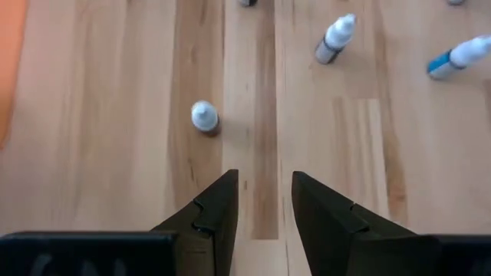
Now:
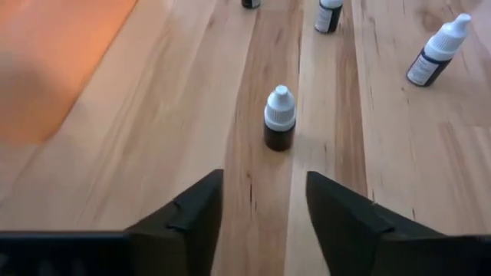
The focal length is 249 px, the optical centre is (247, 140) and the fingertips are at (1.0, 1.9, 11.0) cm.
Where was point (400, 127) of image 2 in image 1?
[304, 105]
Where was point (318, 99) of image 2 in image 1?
[241, 84]
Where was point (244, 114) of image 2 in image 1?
[178, 103]
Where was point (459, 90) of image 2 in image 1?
[352, 66]
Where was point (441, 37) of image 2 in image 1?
[335, 33]
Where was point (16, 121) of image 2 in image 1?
out of view
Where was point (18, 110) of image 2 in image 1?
out of view
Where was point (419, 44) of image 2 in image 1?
[328, 18]
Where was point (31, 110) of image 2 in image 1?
out of view
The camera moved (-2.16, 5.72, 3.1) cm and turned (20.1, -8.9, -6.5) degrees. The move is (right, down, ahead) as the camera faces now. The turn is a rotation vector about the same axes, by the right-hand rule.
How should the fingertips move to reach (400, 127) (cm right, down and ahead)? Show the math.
Same point in image 1: (304, 105)
Lens distortion: small
Corrected for the turn = (304, 105) rotated by (-20.1, 8.9, 6.5) degrees = (347, 203)
Shift in y = 203 − 127 = 76 px
Pixels from centre = 203 − 140 = 63 px
Depth = (focal length × move down − pixels from centre × move ahead) ÷ shift = (249 × 5.72 − 63 × 3.1) ÷ 76 = (1424.28 − 195.3) ÷ 76 = 1228.98 ÷ 76 = 16.2 cm
Right of the camera = (x − centre x) × depth ÷ focal length = (400 − 247) × 16.2 ÷ 249 = 10.0 cm
Down from the camera = (y − centre y) × depth ÷ focal length = (127 − 140) × 16.2 ÷ 249 = -0.8 cm
From the fingertips = (right, down, depth) − fingertips = (10.0, -0.8, 16.2) − (1.0, 1.9, 11.0) = (9.0, -2.7, 5.2) cm
If I closed now, would that point be between the fingertips? no
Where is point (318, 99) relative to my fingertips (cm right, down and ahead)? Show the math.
Same point in image 1: (241, 84)
Lens distortion: small
Corrected for the turn = (241, 84) rotated by (-20.1, 8.9, 6.5) degrees = (281, 174)
Shift in y = 174 − 99 = 75 px
Pixels from centre = 174 − 140 = 34 px
Depth = (focal length × move down − pixels from centre × move ahead) ÷ shift = (249 × 5.72 − 34 × 3.1) ÷ 75 = (1424.28 − 105.4) ÷ 75 = 1318.88 ÷ 75 = 17.6 cm
Right of the camera = (x − centre x) × depth ÷ focal length = (318 − 247) × 17.6 ÷ 249 = 5.0 cm
Down from the camera = (y − centre y) × depth ÷ focal length = (99 − 140) × 17.6 ÷ 249 = -2.9 cm
From the fingertips = (right, down, depth) − fingertips = (5.0, -2.9, 17.6) − (1.0, 1.9, 11.0) = (4.0, -4.8, 6.6) cm
If I closed now, would that point be between the fingertips? no
